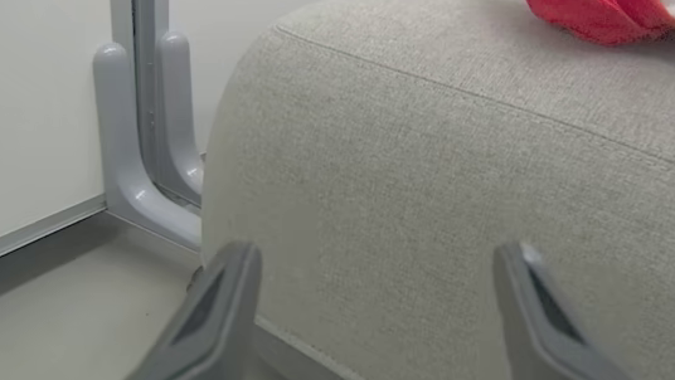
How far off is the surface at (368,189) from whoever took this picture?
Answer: approximately 14.6 in
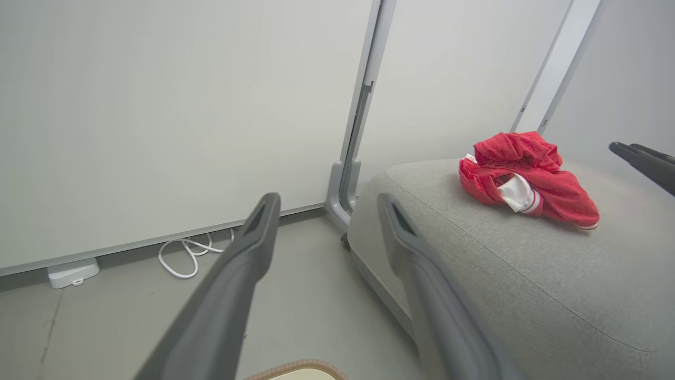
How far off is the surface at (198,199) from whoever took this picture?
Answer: approximately 25.9 in
